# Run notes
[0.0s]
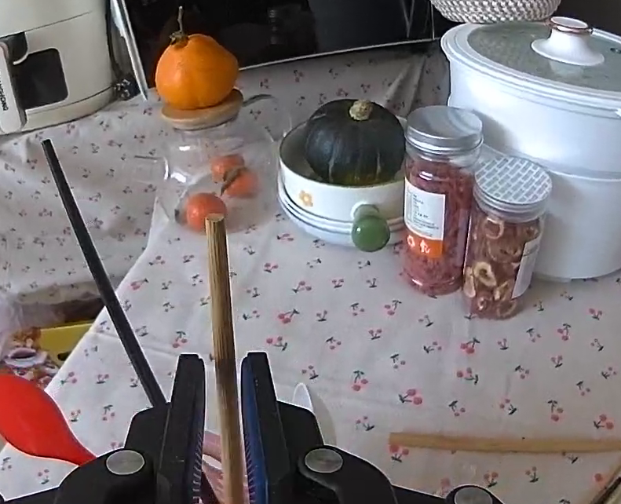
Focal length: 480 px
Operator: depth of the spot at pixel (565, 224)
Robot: 0.347 meters
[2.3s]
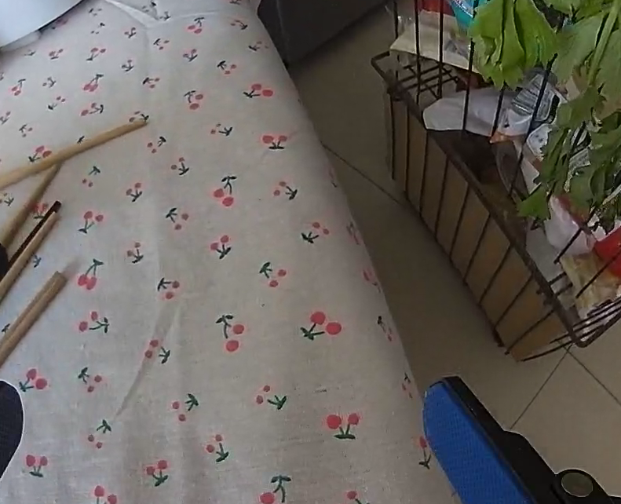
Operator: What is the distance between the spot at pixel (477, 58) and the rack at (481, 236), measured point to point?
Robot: 0.274 meters
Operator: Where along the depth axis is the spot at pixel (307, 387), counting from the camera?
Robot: 0.200 meters
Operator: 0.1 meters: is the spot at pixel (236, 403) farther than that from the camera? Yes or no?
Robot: yes
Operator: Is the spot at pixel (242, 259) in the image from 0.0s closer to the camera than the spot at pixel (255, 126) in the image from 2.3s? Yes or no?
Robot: no
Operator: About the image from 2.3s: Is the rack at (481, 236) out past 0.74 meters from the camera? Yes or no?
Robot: no
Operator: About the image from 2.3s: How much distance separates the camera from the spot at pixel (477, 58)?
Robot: 0.142 meters
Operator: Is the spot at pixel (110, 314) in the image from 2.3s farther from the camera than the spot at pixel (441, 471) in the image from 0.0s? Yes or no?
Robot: no
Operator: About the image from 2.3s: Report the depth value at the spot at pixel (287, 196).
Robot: 0.245 meters
